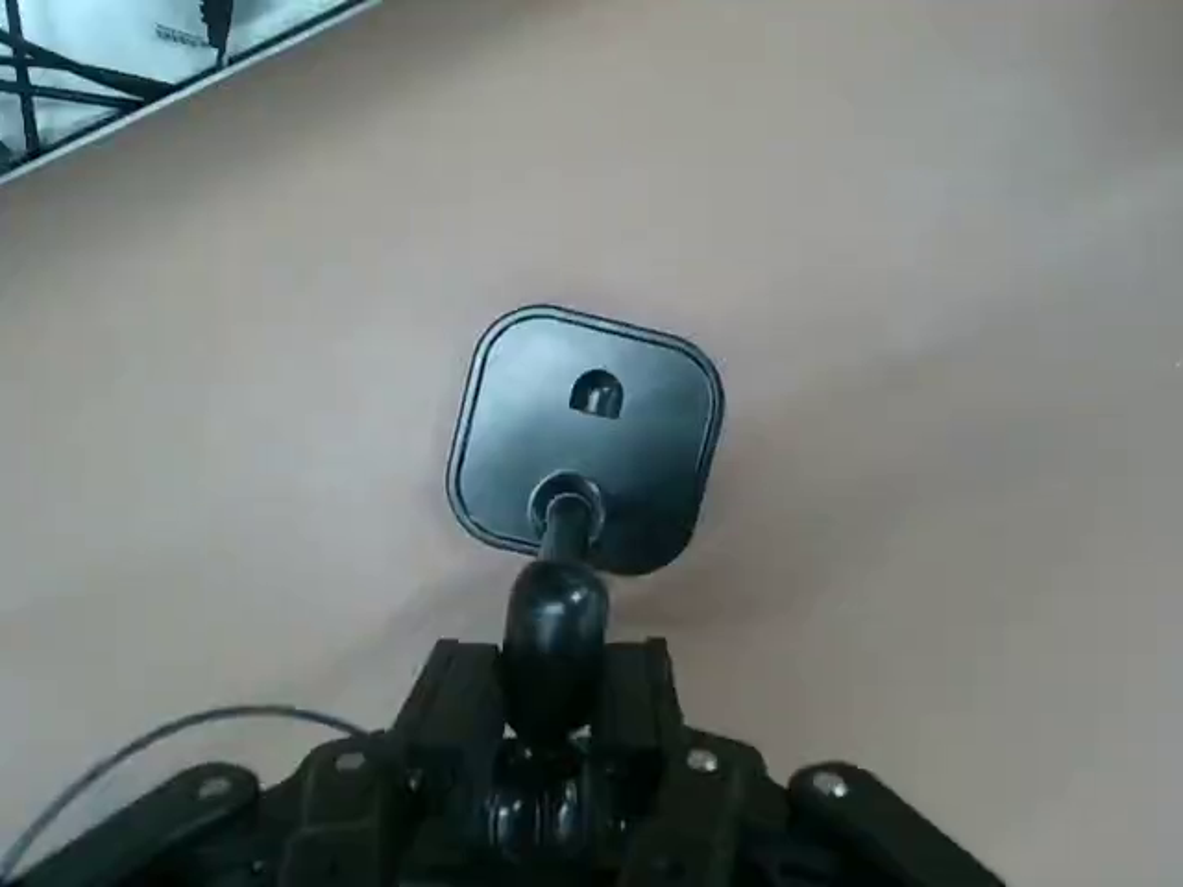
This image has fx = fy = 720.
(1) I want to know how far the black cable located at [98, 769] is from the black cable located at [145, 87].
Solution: 34.6 cm or so.
